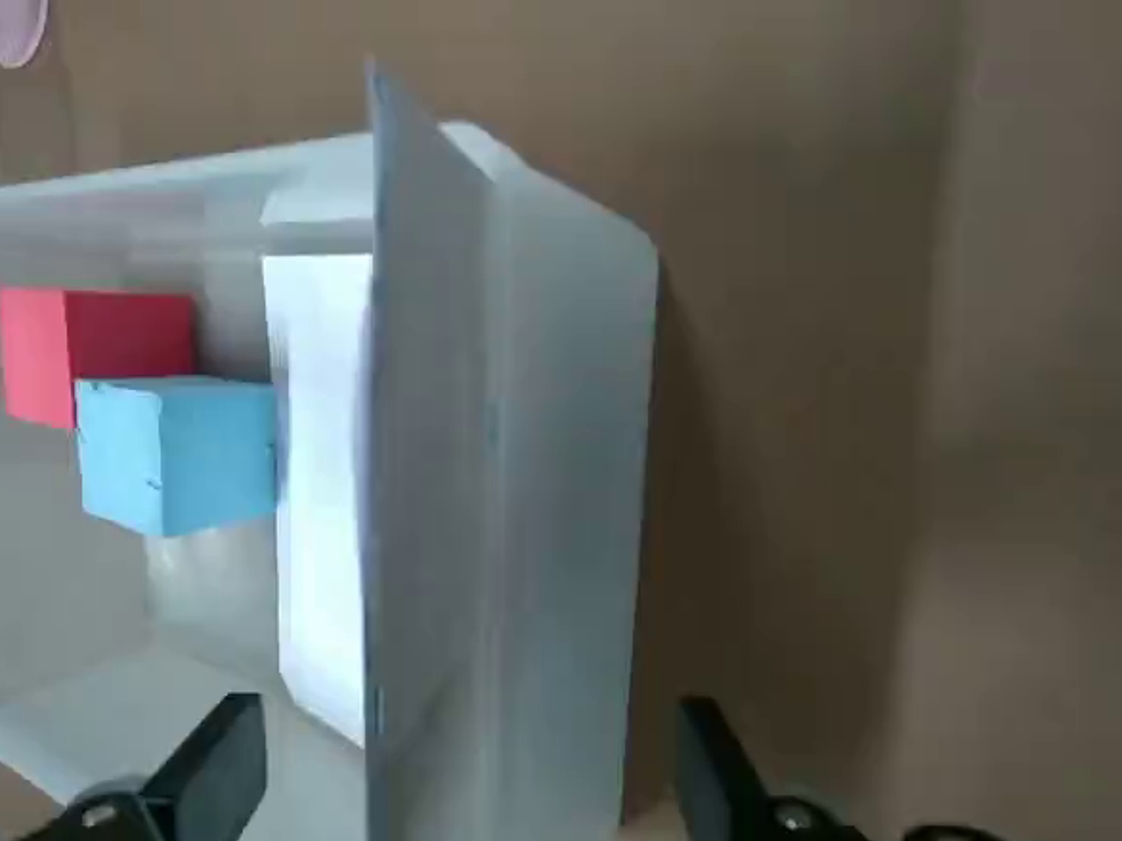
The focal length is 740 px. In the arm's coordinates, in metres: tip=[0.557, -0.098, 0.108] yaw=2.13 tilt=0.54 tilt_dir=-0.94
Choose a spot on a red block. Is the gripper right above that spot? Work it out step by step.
Red block: at (62, 335)
Going straight down, the gripper lands at: (474, 709)
Gap right in the picture ≈ -0.248 m
Gap up in the picture ≈ 0.082 m
Picture right, in the arm's axes = (cos(yaw), sin(yaw)) = (cos(2.13), sin(2.13)) = (-0.531, 0.848)
Picture up, in the arm's axes = (-sin(yaw), cos(yaw)) = (-0.848, -0.531)
Move = gap right × picture right + gap up × picture up = -0.248 × (-0.531, 0.848) + 0.082 × (-0.848, -0.531) = (0.062, -0.254) m
Target = tip + move = (0.557, -0.098) + (0.062, -0.254) = (0.619, -0.352) m
Length of the move = √(0.062² + (-0.254)²) = 0.261 m
Lined up (within 0.02 m)? 0.261 ≥ 0.02, so no
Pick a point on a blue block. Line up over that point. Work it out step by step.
Blue block: at (176, 453)
Going straight down, the gripper lands at: (474, 709)
Gap right in the picture ≈ -0.183 m
Gap up in the picture ≈ 0.034 m
Picture right, in the arm's axes = (cos(yaw), sin(yaw)) = (cos(2.13), sin(2.13)) = (-0.531, 0.848)
Picture up, in the arm's axes = (-sin(yaw), cos(yaw)) = (-0.848, -0.531)
Move = gap right × picture right + gap up × picture up = -0.183 × (-0.531, 0.848) + 0.034 × (-0.848, -0.531) = (0.068, -0.173) m
Target = tip + move = (0.557, -0.098) + (0.068, -0.173) = (0.625, -0.271) m
Length of the move = √(0.068² + (-0.173)²) = 0.186 m
Lined up to begin with (within 0.02 m)? 0.186 ≥ 0.02, so no
